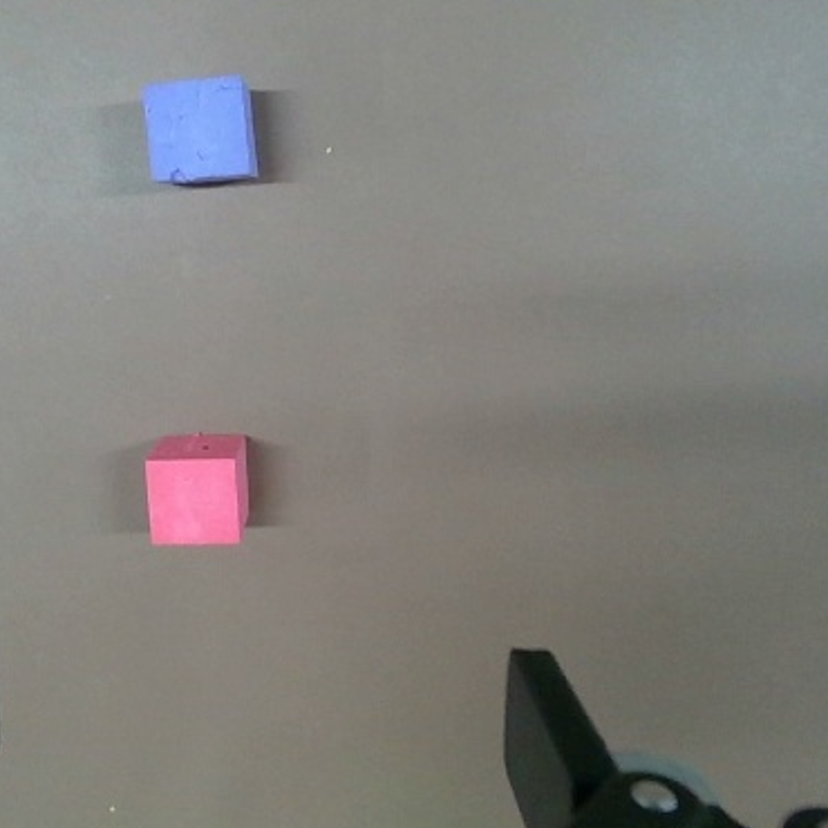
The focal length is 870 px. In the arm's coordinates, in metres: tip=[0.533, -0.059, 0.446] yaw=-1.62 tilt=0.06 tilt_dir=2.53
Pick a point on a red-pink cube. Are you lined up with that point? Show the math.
Red-pink cube: at (198, 493)
Going straight down, the gripper lands at: (314, 367)
Gap right in the image ≈ -0.077 m
Gap up in the image ≈ -0.076 m
Image right, in the arm's axes = (cos(yaw), sin(yaw)) = (cos(-1.62), sin(-1.62)) = (-0.049, -0.999)
Image up, in the arm's axes = (-sin(yaw), cos(yaw)) = (0.999, -0.049)
Move = gap right × image right + gap up × image up = -0.077 × (-0.049, -0.999) + (-0.076) × (0.999, -0.049) = (-0.072, 0.081) m
Target = tip + move = (0.533, -0.059) + (-0.072, 0.081) = (0.461, 0.022) m
Length of the move = √((-0.072)² + 0.081²) = 0.108 m
Lined up (within 0.02 m)? 0.108 ≥ 0.02, so no
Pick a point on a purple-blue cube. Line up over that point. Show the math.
Purple-blue cube: at (198, 119)
Going straight down, the gripper lands at: (314, 367)
Gap right in the image ≈ -0.066 m
Gap up in the image ≈ 0.163 m
Image right, in the arm's axes = (cos(yaw), sin(yaw)) = (cos(-1.62), sin(-1.62)) = (-0.049, -0.999)
Image up, in the arm's axes = (-sin(yaw), cos(yaw)) = (0.999, -0.049)
Move = gap right × image right + gap up × image up = -0.066 × (-0.049, -0.999) + 0.163 × (0.999, -0.049) = (0.166, 0.058) m
Target = tip + move = (0.533, -0.059) + (0.166, 0.058) = (0.699, -0.001) m
Length of the move = √(0.166² + 0.058²) = 0.176 m
Lined up before the move (within 0.02 m)? 0.176 ≥ 0.02, so no
